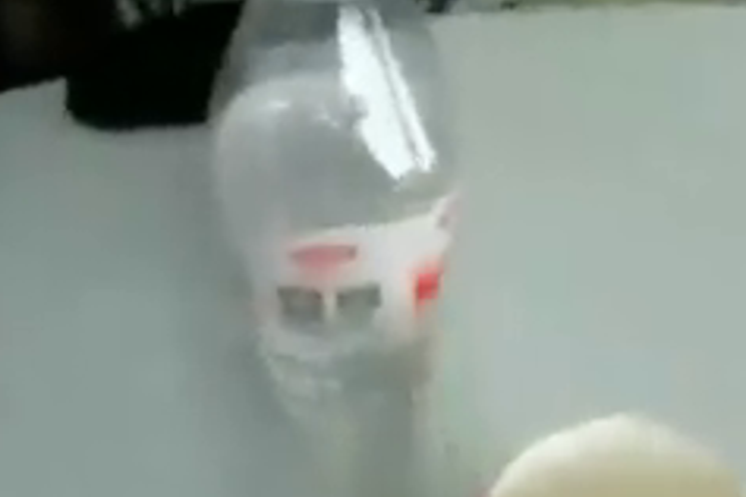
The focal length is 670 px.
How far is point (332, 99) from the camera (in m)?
0.121
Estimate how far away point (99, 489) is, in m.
0.194
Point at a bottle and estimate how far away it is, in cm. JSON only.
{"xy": [332, 121], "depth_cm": 12.3}
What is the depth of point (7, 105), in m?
0.318
